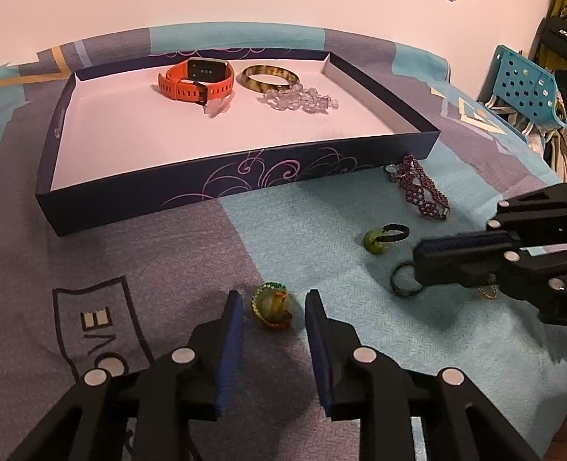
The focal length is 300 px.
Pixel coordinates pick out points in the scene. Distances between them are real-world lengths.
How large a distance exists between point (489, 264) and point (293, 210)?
11.4cm

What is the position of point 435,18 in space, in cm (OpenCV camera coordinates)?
(32.7, -44.3, 44.3)

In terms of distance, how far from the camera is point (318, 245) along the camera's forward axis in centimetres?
16.3

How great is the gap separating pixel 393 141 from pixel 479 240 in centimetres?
10.9

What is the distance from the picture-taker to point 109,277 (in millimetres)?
124

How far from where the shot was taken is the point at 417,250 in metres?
0.136

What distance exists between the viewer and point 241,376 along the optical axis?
0.110 m

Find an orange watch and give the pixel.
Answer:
(195, 81)

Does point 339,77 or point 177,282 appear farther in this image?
point 339,77

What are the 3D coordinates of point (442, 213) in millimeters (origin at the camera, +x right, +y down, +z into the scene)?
(120, -12, 199)

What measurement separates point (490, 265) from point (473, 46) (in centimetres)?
78.7

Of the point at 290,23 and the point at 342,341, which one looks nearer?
the point at 342,341

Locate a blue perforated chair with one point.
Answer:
(524,85)

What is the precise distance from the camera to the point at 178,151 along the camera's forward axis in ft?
0.621

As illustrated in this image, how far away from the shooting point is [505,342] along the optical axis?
0.452 feet

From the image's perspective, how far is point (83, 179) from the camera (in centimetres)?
15.6

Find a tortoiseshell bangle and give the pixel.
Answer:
[270,80]

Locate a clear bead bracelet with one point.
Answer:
(300,99)

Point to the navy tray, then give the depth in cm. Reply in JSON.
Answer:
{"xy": [236, 185], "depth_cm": 16.9}

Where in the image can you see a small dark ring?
[403,282]

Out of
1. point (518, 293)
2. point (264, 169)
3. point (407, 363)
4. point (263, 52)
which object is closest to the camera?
point (518, 293)

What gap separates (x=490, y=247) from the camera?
11.5cm

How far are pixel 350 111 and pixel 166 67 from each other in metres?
0.193
